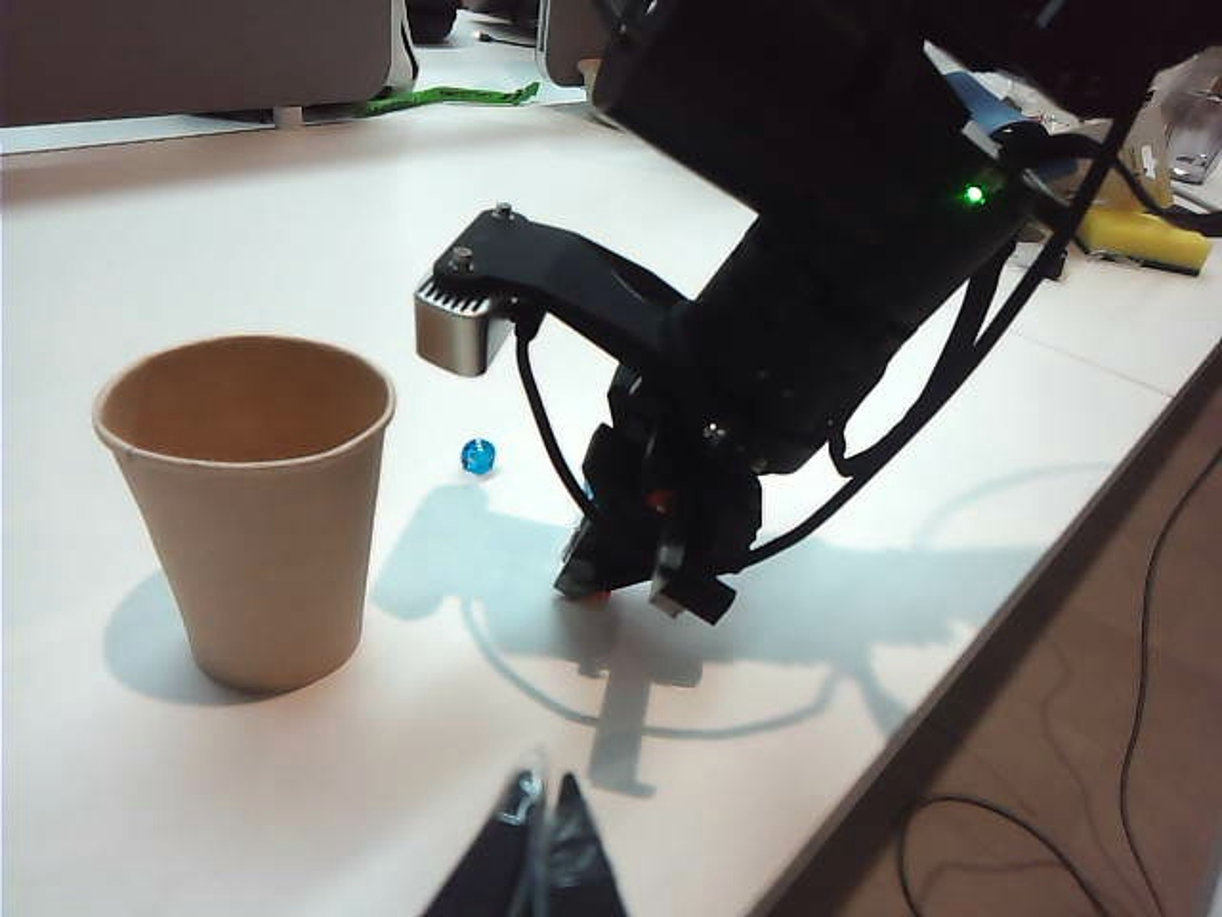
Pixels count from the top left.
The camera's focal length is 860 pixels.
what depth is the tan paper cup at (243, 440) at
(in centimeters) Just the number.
28.3
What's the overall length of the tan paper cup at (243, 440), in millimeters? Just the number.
106
